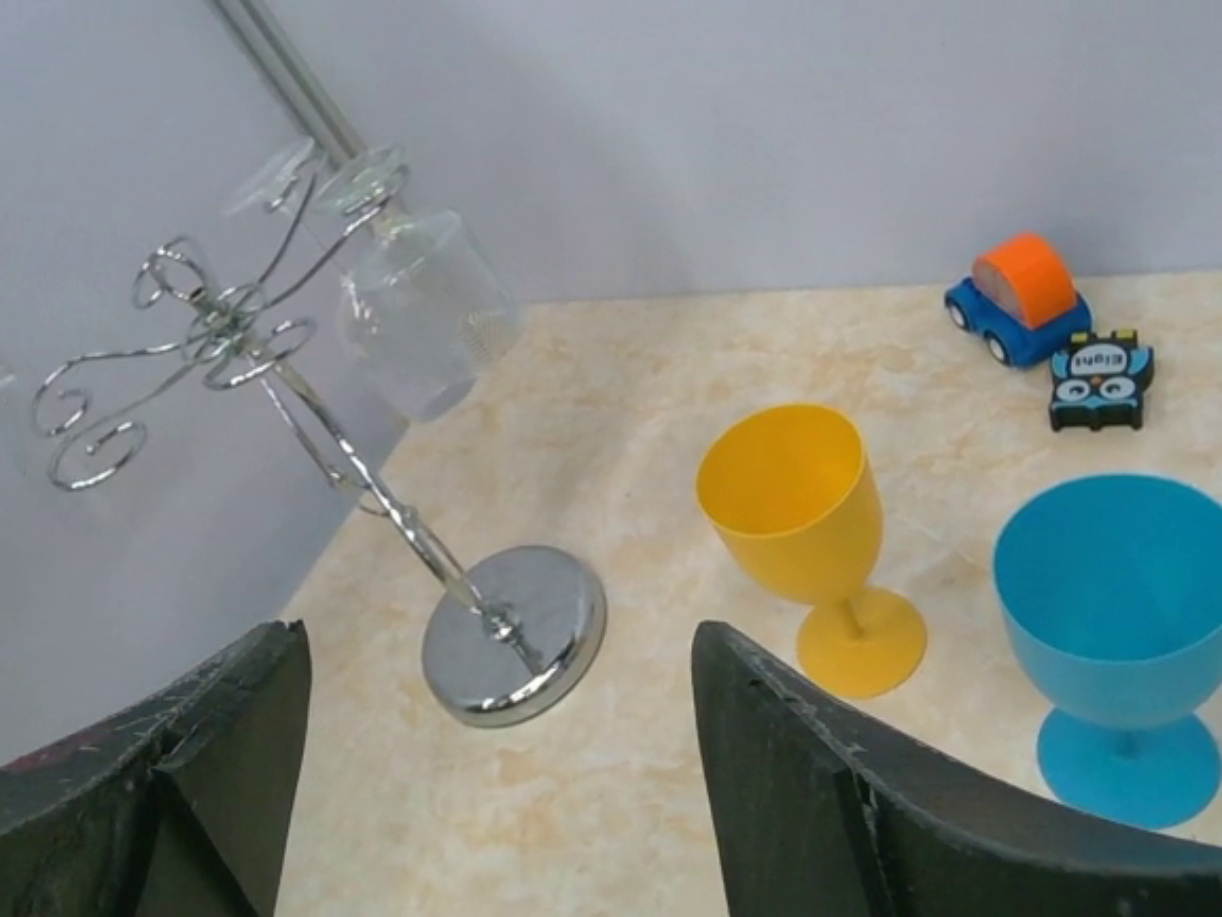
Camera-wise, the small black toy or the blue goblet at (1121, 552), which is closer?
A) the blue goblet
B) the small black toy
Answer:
A) the blue goblet
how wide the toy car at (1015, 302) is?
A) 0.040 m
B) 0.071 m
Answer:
B) 0.071 m
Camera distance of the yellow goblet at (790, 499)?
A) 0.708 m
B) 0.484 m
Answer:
B) 0.484 m
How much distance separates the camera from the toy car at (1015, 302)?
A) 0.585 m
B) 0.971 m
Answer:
A) 0.585 m
